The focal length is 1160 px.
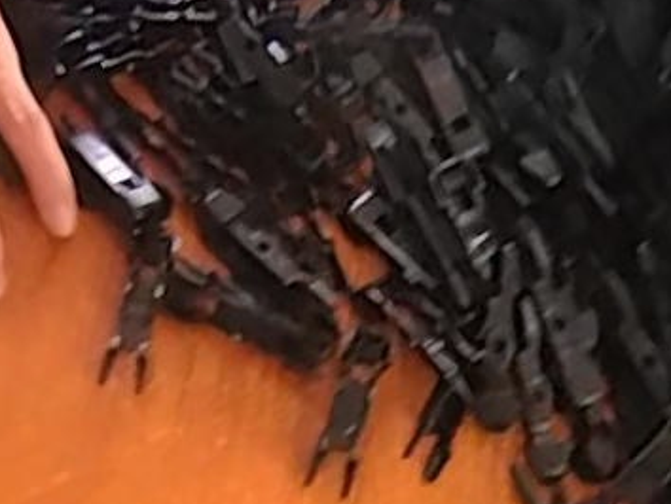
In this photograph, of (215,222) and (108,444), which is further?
(215,222)

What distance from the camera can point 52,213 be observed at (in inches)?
14.36

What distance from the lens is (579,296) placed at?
0.381m

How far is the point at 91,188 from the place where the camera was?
370 millimetres

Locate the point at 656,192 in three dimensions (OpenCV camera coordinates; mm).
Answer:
(100, -18, 393)

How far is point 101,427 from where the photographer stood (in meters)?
0.342

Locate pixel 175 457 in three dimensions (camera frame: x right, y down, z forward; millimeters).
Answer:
(-47, 61, 343)

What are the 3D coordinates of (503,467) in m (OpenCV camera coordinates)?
(0.051, 0.066, 0.363)

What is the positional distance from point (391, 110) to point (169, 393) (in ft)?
0.403

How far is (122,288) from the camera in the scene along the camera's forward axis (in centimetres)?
36.5

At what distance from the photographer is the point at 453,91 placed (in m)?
0.405

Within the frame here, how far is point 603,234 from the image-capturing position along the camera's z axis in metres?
0.387

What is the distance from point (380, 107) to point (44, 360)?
14.2 cm

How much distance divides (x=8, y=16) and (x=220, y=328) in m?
0.133

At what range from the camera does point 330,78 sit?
41.1cm

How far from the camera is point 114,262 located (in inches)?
14.53

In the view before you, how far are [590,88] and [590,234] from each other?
0.054 meters

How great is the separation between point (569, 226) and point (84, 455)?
17.0 centimetres

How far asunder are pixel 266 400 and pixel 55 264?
81 millimetres
